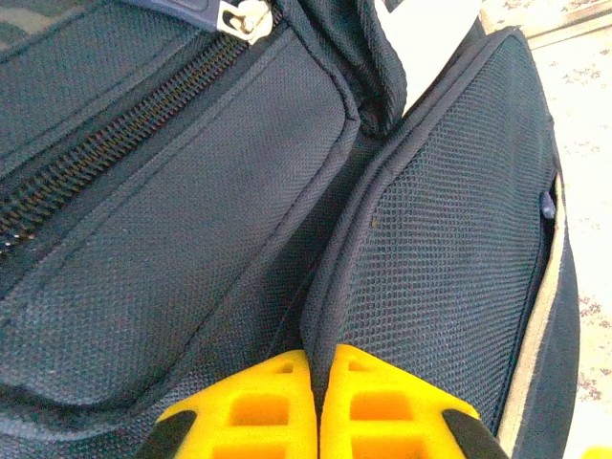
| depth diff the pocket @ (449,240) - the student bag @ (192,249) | 3.6 centimetres. |
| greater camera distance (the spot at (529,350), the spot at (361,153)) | The spot at (529,350). |
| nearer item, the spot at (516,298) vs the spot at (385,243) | The spot at (385,243). |
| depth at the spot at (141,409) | 7.8 centimetres. |
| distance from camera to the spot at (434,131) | 12.6 centimetres. |
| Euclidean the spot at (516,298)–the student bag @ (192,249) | 13.1 centimetres. |
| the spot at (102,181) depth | 8.0 centimetres. |
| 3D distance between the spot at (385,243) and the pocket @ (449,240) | 3.2 centimetres. |
